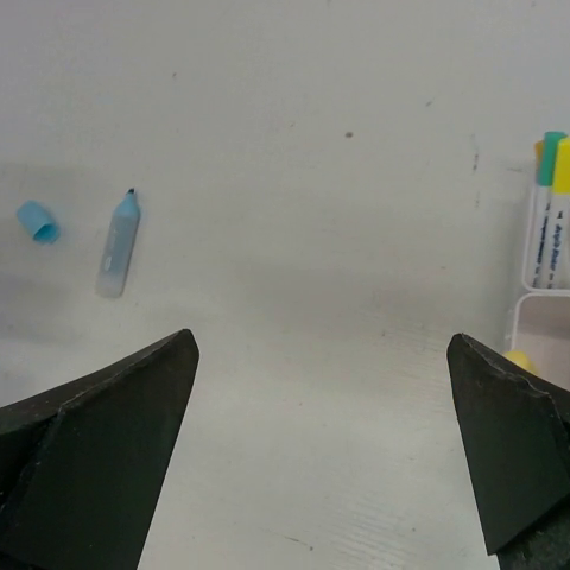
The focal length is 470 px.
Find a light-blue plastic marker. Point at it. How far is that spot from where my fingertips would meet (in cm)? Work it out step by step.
Where the fingertips would meet: at (321, 343), depth ≈ 14.9 cm
Light-blue plastic marker: at (115, 261), depth ≈ 41.1 cm
Forward = object depth - fingertip depth = 41.1 - 14.9 = 26.2 cm
Right of the fingertips ≈ -19.4 cm
Down from the fingertips ≈ -4.3 cm
Total distance = √(forward² + right² + down²) = √(26.2² + (-19.4)² + (-4.3)²) = 32.9 cm
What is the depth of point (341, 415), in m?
0.343
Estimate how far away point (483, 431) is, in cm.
11.6
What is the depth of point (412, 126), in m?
0.397
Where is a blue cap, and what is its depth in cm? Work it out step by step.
Position in the image: (36, 219)
Opposite edges: (24, 203), (52, 241)
Span in the image = √((52 - 24)² + (241 - 203)²) = 47 px
Physical span ≈ 4.6 cm
Depth = focal length · physical span / span in the image = 470 · 4.6 / 47 = 46.0 cm
